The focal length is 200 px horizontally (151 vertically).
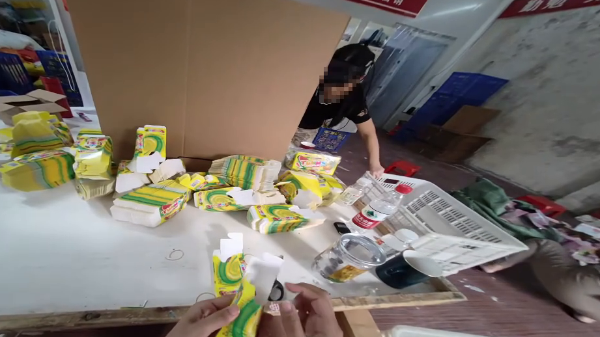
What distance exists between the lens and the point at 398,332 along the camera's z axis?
17.56 inches

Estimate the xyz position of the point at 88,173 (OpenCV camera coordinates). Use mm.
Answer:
(-481, 6, 353)

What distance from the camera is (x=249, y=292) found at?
23.2 cm

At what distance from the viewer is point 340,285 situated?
1.520ft

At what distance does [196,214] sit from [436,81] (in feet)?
21.790

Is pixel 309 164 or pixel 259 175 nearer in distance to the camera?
pixel 259 175

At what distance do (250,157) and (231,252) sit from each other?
35.9cm

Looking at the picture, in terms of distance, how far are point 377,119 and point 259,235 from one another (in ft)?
20.963

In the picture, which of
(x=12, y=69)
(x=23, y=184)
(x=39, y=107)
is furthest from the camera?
(x=12, y=69)

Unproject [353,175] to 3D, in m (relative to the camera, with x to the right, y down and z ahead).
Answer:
(0.643, 0.139, 2.990)

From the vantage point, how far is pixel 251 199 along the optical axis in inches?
19.79

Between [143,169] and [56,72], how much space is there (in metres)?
3.119

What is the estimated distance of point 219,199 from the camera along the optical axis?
49.6cm

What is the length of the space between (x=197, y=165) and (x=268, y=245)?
1.416ft

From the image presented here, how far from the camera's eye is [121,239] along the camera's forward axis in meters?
0.339

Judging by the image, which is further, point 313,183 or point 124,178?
point 313,183

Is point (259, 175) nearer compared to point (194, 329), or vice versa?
point (194, 329)

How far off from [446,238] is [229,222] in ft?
2.914

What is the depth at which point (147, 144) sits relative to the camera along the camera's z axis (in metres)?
0.467

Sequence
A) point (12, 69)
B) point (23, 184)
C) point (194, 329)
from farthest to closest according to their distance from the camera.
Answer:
point (12, 69), point (23, 184), point (194, 329)

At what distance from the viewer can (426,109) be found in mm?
5225

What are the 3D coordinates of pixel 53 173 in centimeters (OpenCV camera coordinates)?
(-66.0, 0.5, 38.5)

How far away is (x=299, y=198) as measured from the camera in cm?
60.4
